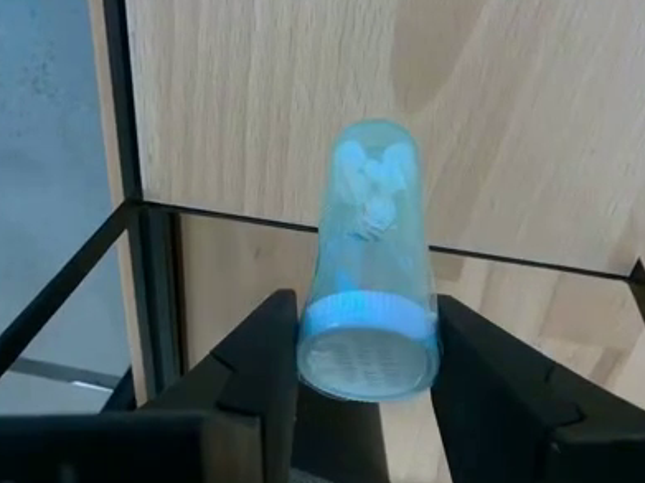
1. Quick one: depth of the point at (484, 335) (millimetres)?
83
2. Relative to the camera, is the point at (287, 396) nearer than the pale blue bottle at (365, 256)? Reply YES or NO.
YES.
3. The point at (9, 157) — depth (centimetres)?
124.2
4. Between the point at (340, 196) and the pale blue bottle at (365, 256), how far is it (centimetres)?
2.1
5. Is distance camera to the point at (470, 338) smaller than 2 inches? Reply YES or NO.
NO.
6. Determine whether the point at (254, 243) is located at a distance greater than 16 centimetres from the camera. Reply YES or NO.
YES.
